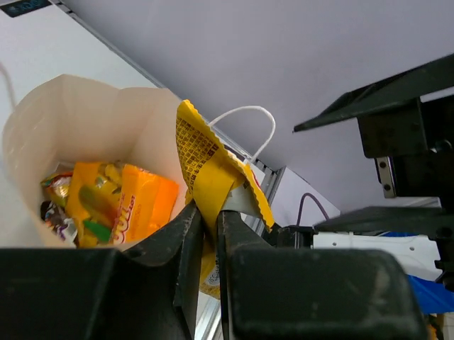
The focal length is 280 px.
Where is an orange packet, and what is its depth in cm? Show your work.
Pixel: (149, 194)
Endpoints: (120, 204), (171, 213)
Size in the image = √((171 - 120)² + (213 - 204)²) = 52 px
Physical size ≈ 6.8 cm
Distance = focal length · physical size / size in the image = 280 · 6.8 / 52 = 36.6 cm
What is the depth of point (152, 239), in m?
0.087
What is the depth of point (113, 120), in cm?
36.1
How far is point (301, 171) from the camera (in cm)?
79.2
